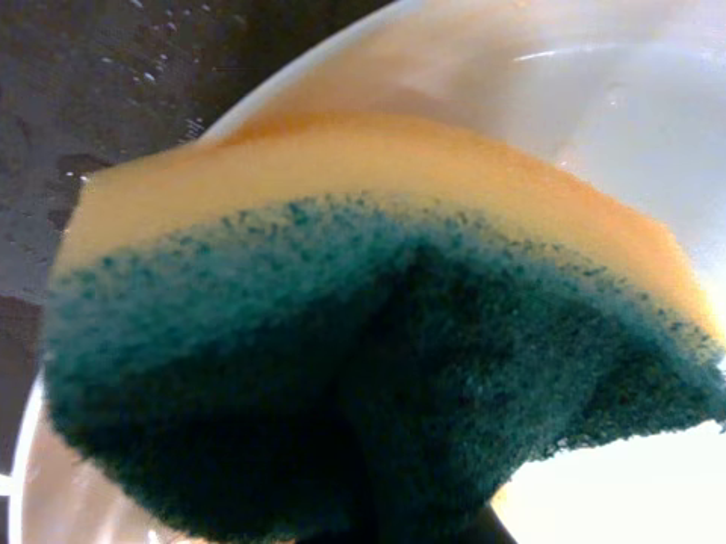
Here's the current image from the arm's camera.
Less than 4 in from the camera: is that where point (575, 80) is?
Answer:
Yes.
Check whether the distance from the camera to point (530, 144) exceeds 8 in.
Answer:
No.
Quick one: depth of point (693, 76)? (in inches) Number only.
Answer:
3.0
